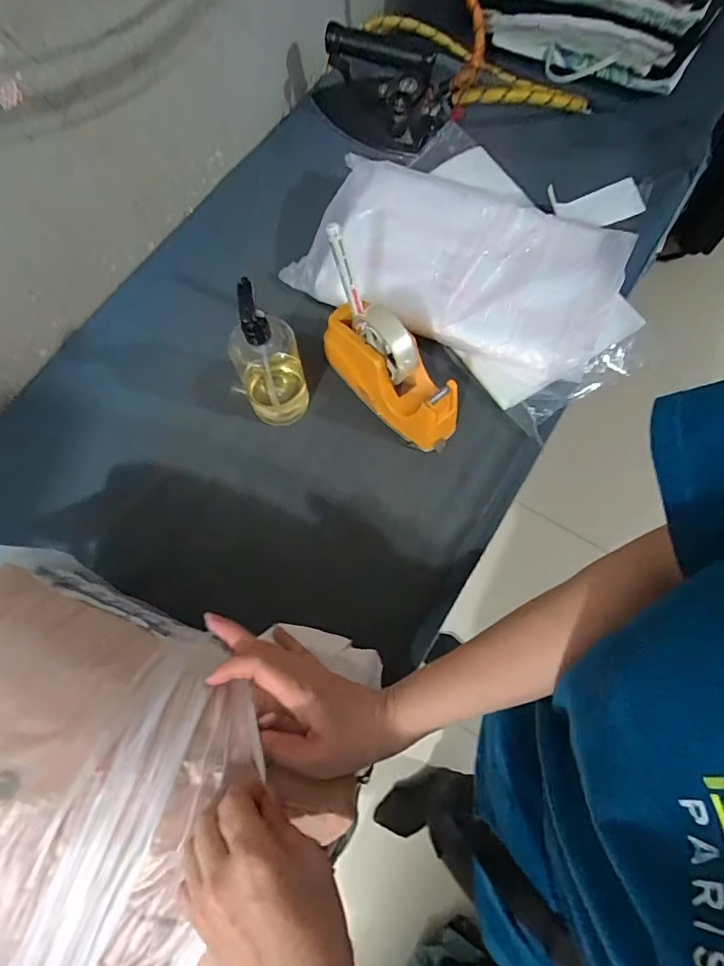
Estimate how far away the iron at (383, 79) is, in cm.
68.9
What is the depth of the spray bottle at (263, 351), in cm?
51.7
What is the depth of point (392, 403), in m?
0.523
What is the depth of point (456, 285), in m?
0.591
